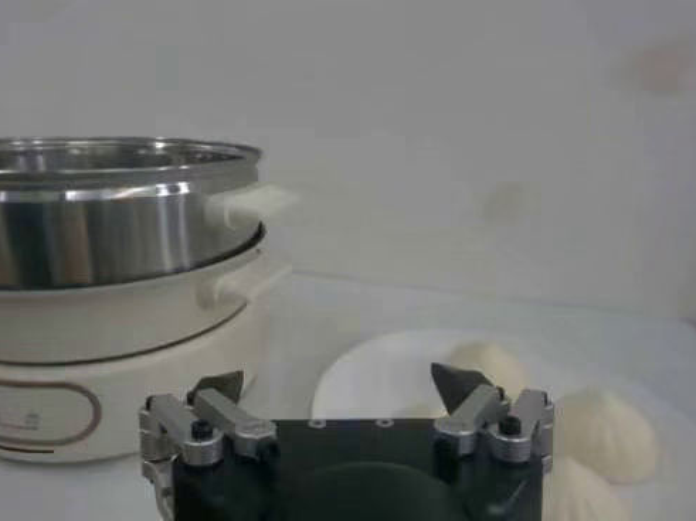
Query: Depth to the steamed baozi seen at [601, 429], please. Answer in metres. A rough figure will do.
Result: around 0.37 m
Query: Estimate the distance from the camera to the point at [26, 220]. Answer in metres. A rough figure will do.
Result: around 0.26 m
Query: distance from camera to the point at [33, 271]? Answer in metres. A rough figure will do.
Result: around 0.27 m
